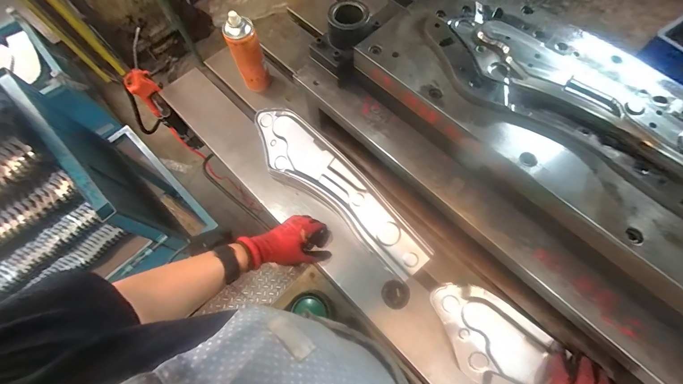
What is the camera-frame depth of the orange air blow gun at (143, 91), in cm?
77.3
